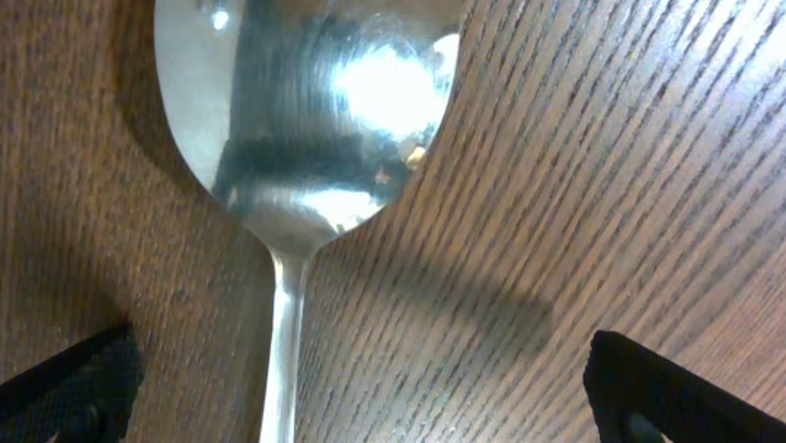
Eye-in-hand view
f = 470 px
Operator: How far into the scene is the spoon, counting from the camera?
Robot: 6.6 cm
Operator: Lining up with the spoon — what's the left/right and up/down move for the gripper?
Robot: 0.7 cm to the left and 6.6 cm up
